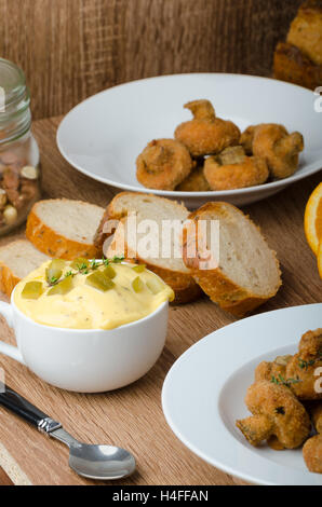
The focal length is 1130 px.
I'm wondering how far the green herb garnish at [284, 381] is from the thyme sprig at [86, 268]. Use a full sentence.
The straight-line distance between the thyme sprig at [86, 268] and the green herb garnish at [284, 381] is 14 centimetres.
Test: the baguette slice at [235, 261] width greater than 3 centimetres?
Yes
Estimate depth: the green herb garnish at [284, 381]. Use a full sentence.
The camera is separated from the green herb garnish at [284, 381] by 67 centimetres.
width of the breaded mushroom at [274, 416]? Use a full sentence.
The breadth of the breaded mushroom at [274, 416] is about 4 centimetres.
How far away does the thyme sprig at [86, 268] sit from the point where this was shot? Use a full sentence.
The thyme sprig at [86, 268] has a depth from the camera of 71 centimetres.
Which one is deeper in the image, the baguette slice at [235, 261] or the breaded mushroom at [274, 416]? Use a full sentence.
Of the breaded mushroom at [274, 416] and the baguette slice at [235, 261], the camera is farther from the baguette slice.
